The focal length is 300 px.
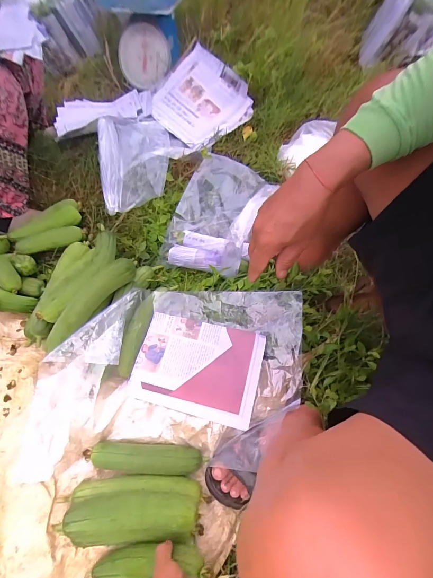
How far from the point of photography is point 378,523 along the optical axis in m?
0.20

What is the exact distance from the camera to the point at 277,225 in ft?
1.18

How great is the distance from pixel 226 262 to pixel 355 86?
0.86m

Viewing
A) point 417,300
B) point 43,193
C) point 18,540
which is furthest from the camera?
point 43,193

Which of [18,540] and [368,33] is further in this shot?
[368,33]

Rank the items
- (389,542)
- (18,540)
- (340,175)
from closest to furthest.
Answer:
(389,542) → (340,175) → (18,540)

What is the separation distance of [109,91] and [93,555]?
4.593 feet

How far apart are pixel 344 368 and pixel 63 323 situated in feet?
2.00

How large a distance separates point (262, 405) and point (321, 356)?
0.17 metres

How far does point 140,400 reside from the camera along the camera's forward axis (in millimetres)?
651

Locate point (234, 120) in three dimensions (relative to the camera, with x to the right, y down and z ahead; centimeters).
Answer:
(6.4, -58.9, 104.0)

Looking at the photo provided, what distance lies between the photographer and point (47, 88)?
3.805ft

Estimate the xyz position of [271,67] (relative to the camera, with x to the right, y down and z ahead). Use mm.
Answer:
(191, -763, 1025)

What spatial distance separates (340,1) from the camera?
1.43 metres

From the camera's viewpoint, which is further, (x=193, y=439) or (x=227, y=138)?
(x=227, y=138)

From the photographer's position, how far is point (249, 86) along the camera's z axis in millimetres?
1030

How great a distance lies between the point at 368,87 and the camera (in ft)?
3.43

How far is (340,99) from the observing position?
3.337 ft

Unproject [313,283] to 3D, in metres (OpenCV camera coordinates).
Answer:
(0.226, -0.013, 0.690)

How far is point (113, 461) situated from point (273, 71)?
4.080ft

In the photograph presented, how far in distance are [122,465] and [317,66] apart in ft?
4.36

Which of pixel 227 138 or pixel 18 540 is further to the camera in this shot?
pixel 227 138

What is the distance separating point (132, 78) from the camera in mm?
1116
